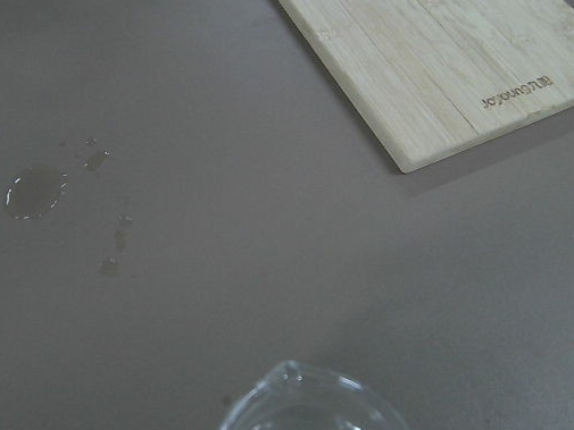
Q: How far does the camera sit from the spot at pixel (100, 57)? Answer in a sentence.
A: The spot at pixel (100, 57) appears at a camera distance of 44.5 cm.
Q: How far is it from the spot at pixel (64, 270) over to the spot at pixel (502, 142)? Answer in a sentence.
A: The estimated distance from the spot at pixel (502, 142) to the spot at pixel (64, 270) is 34.6 cm.
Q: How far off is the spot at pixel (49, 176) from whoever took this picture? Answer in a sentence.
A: The spot at pixel (49, 176) has a depth from the camera of 38.3 cm.
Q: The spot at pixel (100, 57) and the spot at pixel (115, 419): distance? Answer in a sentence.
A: The spot at pixel (115, 419) lies at a distance from the spot at pixel (100, 57) of about 29.8 cm.
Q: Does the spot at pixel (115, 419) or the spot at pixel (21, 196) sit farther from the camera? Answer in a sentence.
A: As for the spot at pixel (115, 419) and the spot at pixel (21, 196), the farther away is the spot at pixel (21, 196).
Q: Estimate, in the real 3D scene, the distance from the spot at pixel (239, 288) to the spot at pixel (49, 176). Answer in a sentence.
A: The spot at pixel (49, 176) lies at a distance from the spot at pixel (239, 288) of about 16.8 cm.
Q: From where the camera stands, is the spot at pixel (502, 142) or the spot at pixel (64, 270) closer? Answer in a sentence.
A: Looking at the spot at pixel (502, 142) and the spot at pixel (64, 270), the camera sits closer to the spot at pixel (64, 270).
